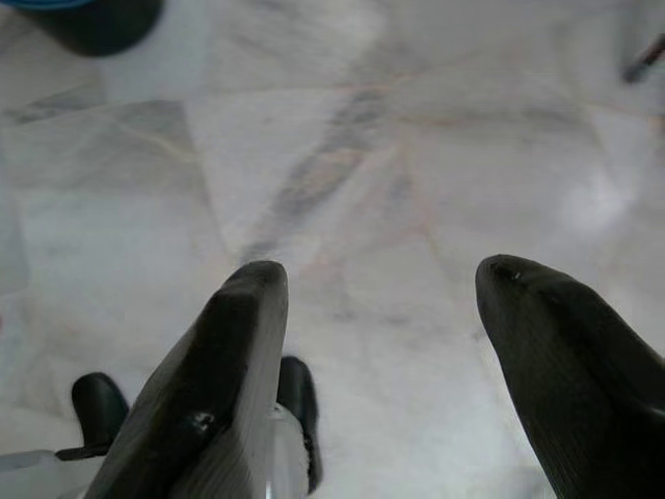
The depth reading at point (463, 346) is 25 in.
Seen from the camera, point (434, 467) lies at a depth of 24 in.
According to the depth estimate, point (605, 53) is 33 in from the camera.
